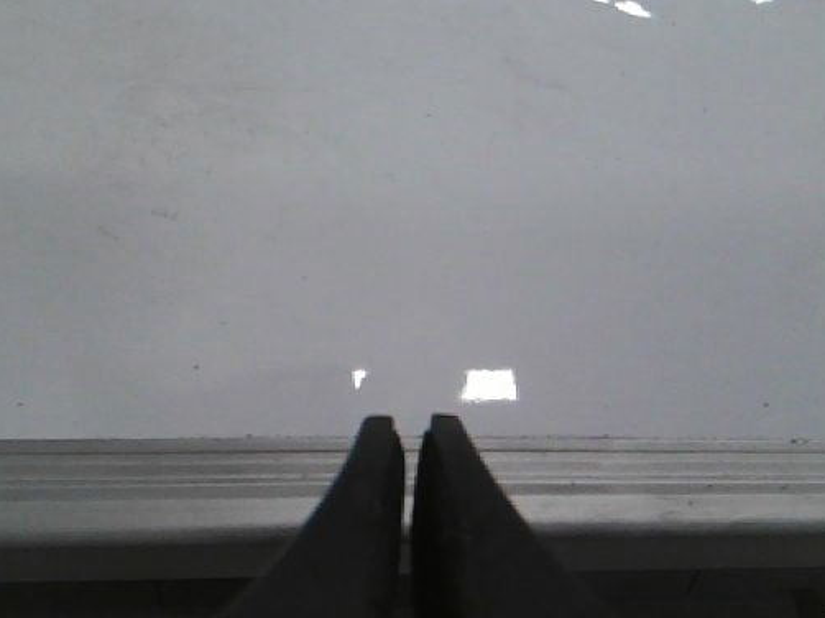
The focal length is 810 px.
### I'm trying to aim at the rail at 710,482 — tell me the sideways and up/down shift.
right: 6.6 cm; down: 4.0 cm

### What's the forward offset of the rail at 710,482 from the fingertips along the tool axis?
5.1 cm

